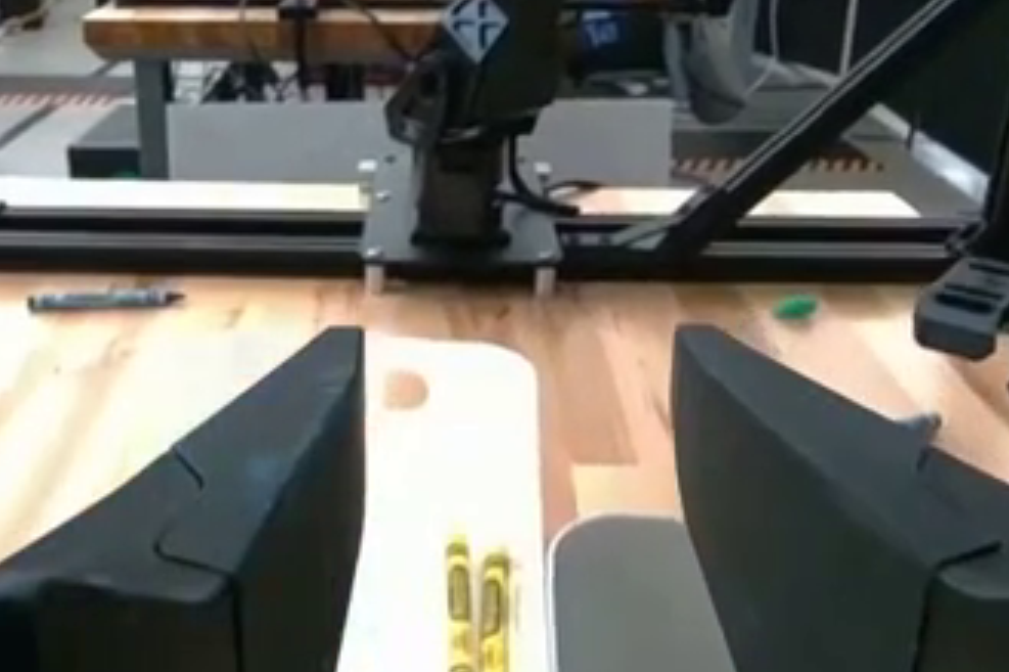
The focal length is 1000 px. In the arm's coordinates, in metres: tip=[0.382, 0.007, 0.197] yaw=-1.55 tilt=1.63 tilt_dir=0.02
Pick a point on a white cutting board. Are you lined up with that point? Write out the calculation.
White cutting board: pixel (446, 474)
Going straight down, the gripper lands: below the picture
Error right in the picture ≈ -0.004 m
Error up in the picture ≈ 0.247 m
Picture right, in the arm's axes = (cos(yaw), sin(yaw)) = (cos(-1.55), sin(-1.55)) = (0.021, -1.000)
Picture up, in the arm's axes = (-sin(yaw), cos(yaw)) = (1.000, 0.021)
Move = error right × picture right + error up × picture up = -0.004 × (0.021, -1.000) + 0.247 × (1.000, 0.021) = (0.247, 0.009) m
New position = tip + move = (0.382, 0.007) + (0.247, 0.009) = (0.629, 0.016) m
Length of the move = √(0.247² + 0.009²) = 0.247 m
Lined up (within 0.02 m)? 0.247 ≥ 0.02, so no
